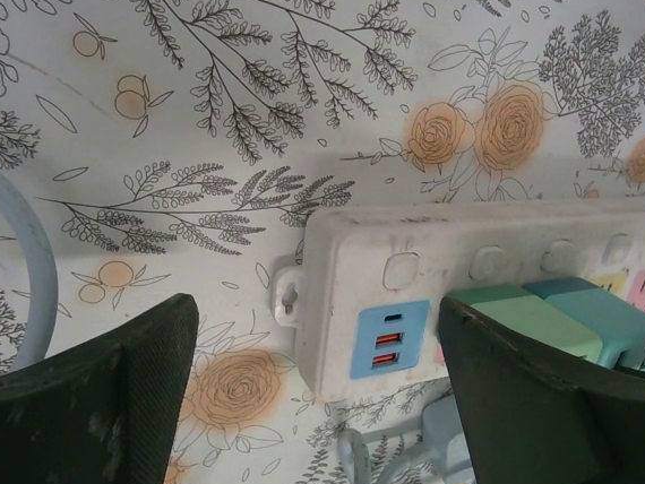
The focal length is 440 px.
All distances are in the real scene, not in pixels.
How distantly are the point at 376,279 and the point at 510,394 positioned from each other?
79 mm

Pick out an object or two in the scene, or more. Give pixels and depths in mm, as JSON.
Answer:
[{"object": "light green plug", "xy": [521, 316], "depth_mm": 174}]

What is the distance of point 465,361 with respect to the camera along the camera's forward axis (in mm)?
121

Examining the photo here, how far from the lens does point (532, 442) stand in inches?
3.32

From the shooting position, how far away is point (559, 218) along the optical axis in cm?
19.8

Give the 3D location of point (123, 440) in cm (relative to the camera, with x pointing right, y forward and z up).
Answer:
(-4.3, 9.3, -4.3)

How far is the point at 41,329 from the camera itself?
0.421ft

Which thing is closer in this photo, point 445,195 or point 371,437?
point 445,195

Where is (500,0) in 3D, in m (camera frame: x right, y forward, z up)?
(0.072, 0.181, 0.098)

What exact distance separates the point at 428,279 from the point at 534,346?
81 millimetres

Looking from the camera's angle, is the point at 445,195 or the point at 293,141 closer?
the point at 293,141

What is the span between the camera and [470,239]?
0.587 feet

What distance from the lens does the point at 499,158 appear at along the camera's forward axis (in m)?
0.211

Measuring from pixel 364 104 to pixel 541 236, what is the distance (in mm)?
97

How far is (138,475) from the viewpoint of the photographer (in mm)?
100

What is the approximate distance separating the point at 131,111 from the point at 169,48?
0.077 ft

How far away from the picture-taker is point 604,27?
0.207 meters
